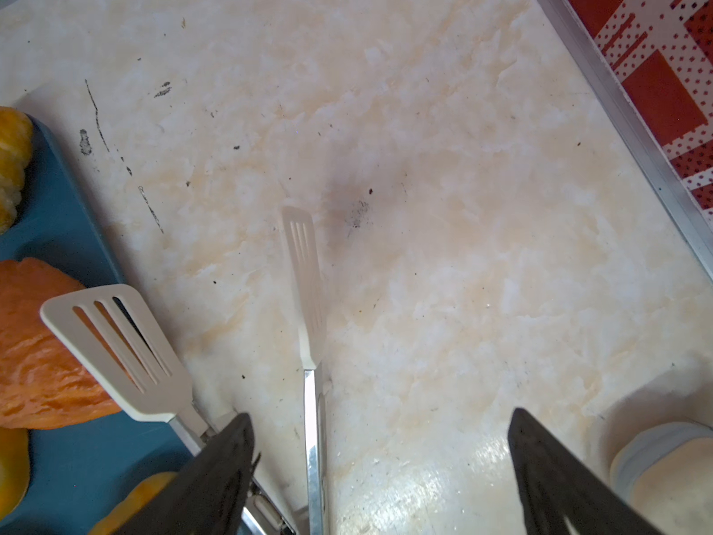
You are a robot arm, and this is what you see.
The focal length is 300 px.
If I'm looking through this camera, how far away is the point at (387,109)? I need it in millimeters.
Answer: 231
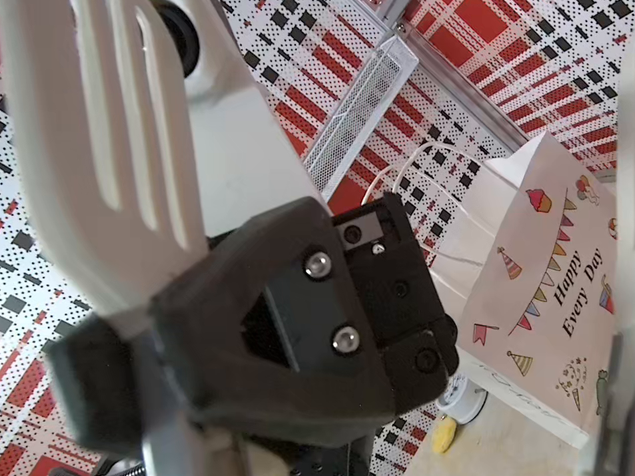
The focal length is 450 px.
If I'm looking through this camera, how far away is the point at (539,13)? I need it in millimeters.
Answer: 566
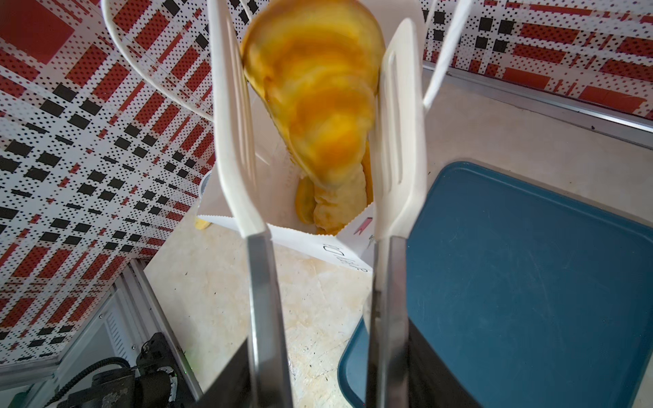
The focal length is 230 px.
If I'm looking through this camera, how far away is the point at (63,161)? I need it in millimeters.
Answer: 418
